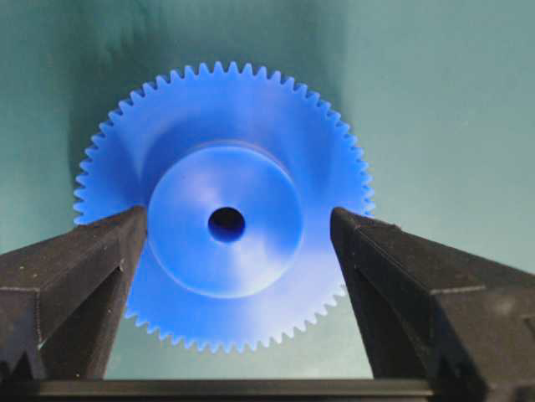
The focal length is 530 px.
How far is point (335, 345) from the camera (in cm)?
21.0
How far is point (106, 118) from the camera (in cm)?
18.5
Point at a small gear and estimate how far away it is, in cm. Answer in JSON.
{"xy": [226, 221], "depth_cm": 18.2}
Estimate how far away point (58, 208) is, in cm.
18.8
